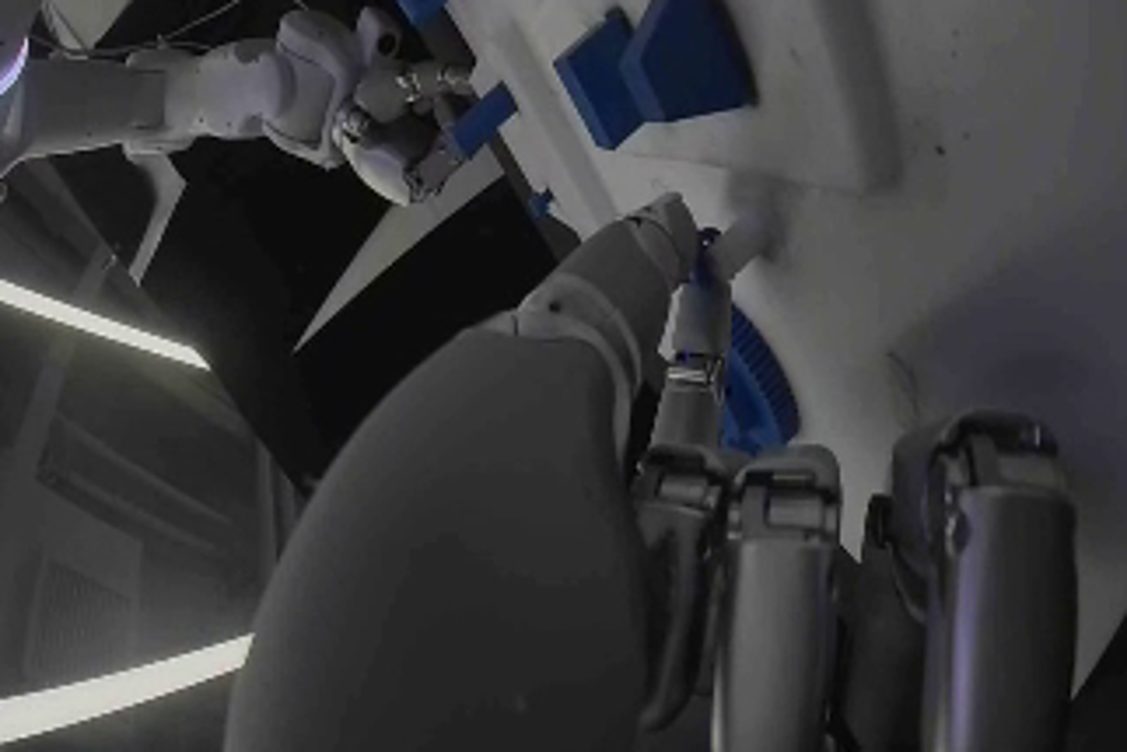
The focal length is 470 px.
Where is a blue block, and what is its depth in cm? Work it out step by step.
Location: (593, 78)
Edge pixels: (587, 35), (635, 132)
Size in pixels = √((635 - 587)² + (132 - 35)²) = 108 px
Real size ≈ 2.2 cm
Distance from the camera = focal length × real size / size in pixels = 470 × 2.2 / 108 = 9.6 cm
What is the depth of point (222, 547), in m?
2.168
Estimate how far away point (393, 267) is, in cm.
129.4
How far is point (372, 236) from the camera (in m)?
1.256
